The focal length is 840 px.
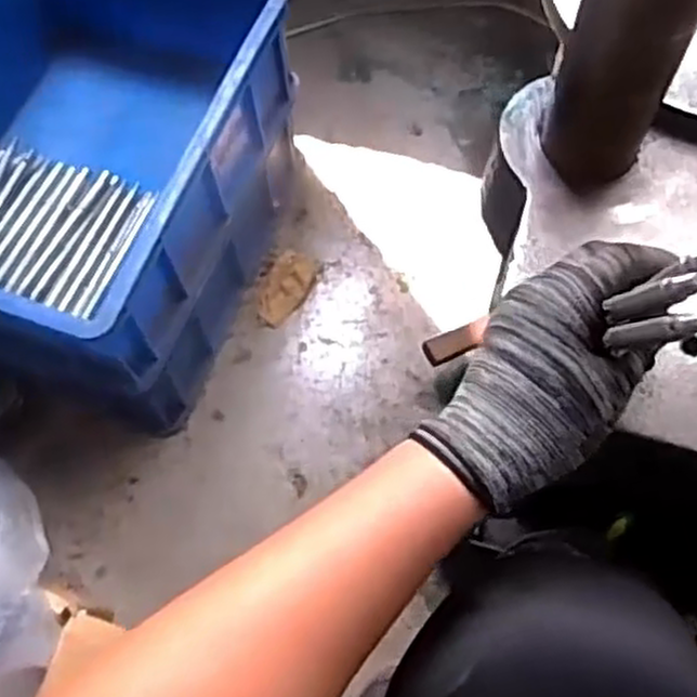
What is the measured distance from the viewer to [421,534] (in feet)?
1.316

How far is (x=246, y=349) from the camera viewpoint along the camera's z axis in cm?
95.9

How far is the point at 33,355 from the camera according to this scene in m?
0.865

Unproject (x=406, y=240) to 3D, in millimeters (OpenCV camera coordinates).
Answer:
(70, -130, 1010)

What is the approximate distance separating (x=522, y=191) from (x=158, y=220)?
325 mm

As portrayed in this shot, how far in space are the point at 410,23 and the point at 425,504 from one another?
0.881 metres

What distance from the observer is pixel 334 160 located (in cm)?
105.2

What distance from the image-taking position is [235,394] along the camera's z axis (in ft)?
3.091

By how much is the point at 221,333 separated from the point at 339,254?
17.0 centimetres

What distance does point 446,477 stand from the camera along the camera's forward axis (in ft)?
1.320

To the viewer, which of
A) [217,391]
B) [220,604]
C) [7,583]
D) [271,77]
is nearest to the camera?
[220,604]

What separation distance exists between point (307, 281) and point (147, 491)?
28.2 centimetres

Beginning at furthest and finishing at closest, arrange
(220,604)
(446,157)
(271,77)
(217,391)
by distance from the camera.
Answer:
(446,157) > (217,391) > (271,77) > (220,604)

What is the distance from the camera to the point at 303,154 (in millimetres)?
1051

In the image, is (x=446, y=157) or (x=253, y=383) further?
(x=446, y=157)

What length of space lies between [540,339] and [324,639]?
0.166 metres

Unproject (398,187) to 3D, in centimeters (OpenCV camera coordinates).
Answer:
(6.2, -20.0, 103.4)

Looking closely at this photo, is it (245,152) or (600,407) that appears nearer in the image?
(600,407)

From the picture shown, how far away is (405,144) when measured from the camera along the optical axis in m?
1.071

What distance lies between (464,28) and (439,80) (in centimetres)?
8.8

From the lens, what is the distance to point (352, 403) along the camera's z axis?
0.943 metres

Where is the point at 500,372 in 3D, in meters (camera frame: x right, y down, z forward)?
(0.074, 0.012, 0.409)
